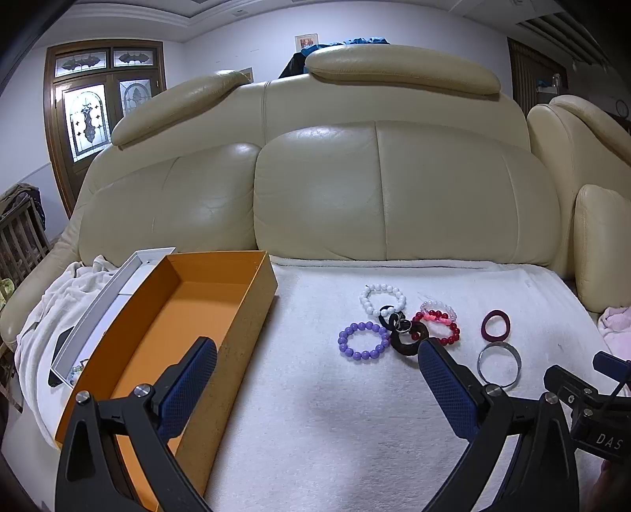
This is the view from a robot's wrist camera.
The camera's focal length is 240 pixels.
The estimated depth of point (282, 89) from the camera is 47.4 centimetres.
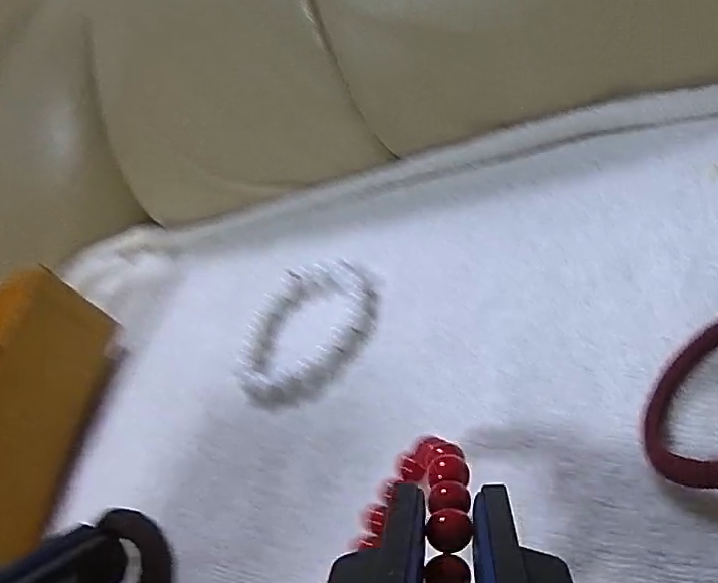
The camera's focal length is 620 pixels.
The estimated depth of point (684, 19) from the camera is 20.8 centimetres.
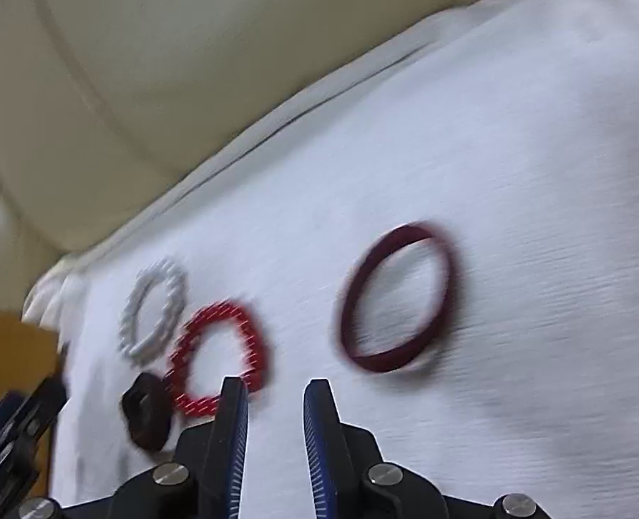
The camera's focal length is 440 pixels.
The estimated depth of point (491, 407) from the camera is 13.0 centimetres.
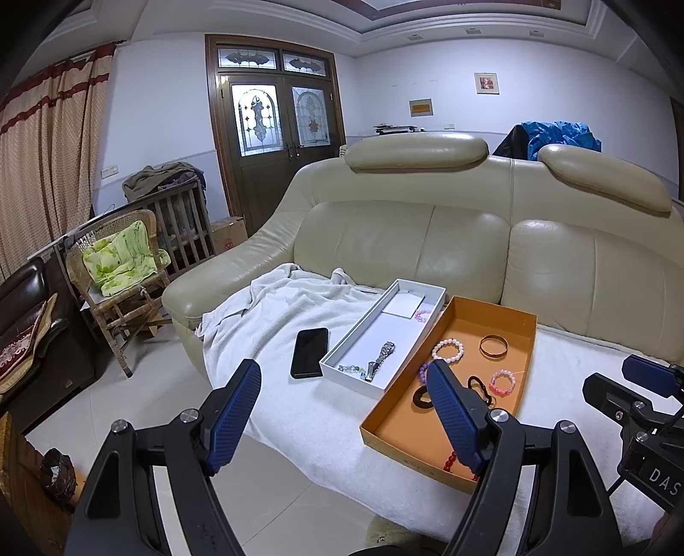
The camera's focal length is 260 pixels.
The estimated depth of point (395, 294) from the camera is 67.3 centimetres.
